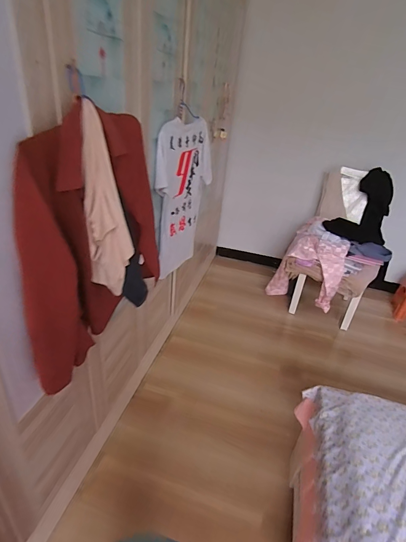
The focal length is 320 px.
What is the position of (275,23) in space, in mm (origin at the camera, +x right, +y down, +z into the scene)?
(460, -1571, 2071)

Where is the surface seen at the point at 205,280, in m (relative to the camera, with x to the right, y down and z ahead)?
(0.018, 0.076, 2.503)

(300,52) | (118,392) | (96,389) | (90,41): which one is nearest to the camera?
(90,41)

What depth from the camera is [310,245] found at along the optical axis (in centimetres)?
190.3

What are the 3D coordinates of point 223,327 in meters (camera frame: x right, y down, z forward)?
(0.149, 0.405, 2.318)

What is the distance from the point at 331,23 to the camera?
6.742 ft

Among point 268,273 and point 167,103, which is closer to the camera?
point 167,103

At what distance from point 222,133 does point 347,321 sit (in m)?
1.385

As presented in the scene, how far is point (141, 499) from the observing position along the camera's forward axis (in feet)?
4.005

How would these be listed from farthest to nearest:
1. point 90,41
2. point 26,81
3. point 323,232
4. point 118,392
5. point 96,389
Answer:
point 323,232 > point 118,392 > point 96,389 > point 90,41 > point 26,81

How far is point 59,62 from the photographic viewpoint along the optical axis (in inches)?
25.96

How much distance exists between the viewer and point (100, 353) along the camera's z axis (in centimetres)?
112.8

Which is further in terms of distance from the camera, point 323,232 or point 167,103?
point 323,232

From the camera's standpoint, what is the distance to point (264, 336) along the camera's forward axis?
7.377ft

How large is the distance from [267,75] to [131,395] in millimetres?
2208

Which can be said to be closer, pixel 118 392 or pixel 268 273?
pixel 118 392

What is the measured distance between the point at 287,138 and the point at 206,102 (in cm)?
100.1

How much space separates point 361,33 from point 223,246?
1654mm

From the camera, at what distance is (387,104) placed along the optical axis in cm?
219.5

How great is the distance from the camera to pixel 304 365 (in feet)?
6.922

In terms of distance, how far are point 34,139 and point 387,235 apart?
2.633 m

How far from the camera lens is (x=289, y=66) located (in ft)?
7.264

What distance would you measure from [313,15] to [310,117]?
0.589m
